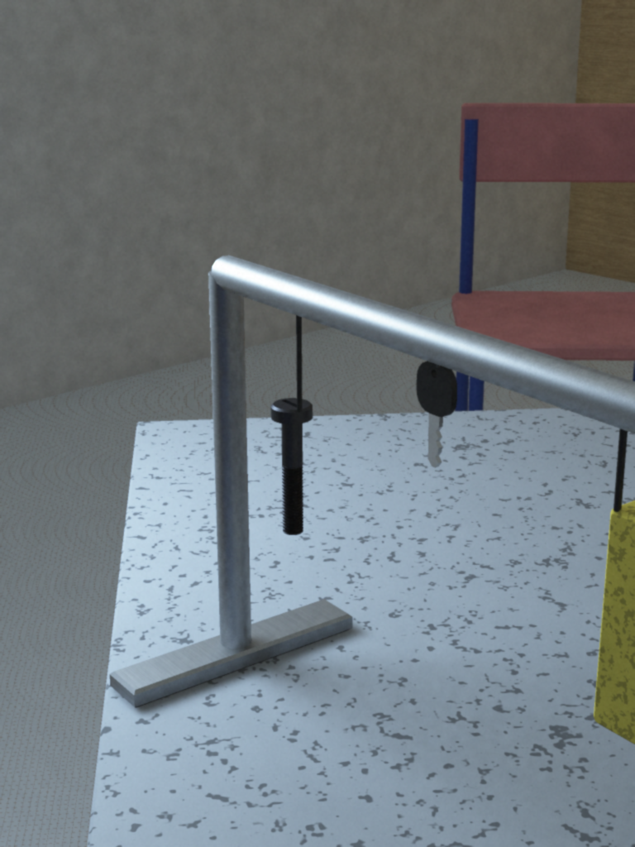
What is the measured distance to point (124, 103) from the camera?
351.7 centimetres

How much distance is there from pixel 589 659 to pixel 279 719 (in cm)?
20.2

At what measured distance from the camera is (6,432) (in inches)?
130.52

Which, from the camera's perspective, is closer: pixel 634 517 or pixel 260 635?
pixel 634 517

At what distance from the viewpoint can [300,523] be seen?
0.730 metres

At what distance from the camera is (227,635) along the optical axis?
800 mm

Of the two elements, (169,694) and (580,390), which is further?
(169,694)

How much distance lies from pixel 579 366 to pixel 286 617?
367 millimetres

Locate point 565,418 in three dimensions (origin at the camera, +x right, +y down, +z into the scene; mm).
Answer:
(234, -4, 1238)

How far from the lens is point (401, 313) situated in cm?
61.1

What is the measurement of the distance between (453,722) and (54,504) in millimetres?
2223

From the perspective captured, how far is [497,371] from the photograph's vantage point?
0.555m

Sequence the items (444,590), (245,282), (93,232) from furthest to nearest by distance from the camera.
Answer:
(93,232) > (444,590) > (245,282)

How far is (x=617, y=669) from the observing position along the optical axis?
54.4 cm

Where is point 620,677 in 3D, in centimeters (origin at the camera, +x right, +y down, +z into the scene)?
(12.6, 10.6, 54.3)

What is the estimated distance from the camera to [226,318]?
73.2 centimetres

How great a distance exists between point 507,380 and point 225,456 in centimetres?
25.0
